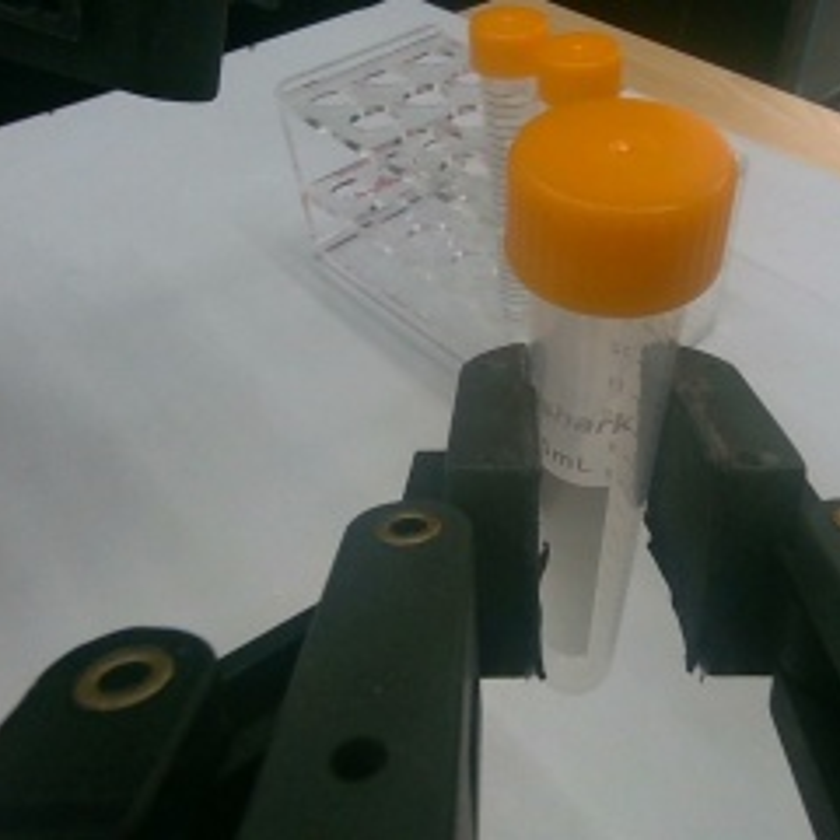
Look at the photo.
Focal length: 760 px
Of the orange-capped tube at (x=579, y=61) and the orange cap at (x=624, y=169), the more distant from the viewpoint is the orange-capped tube.
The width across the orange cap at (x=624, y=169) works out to 1.7 centimetres.
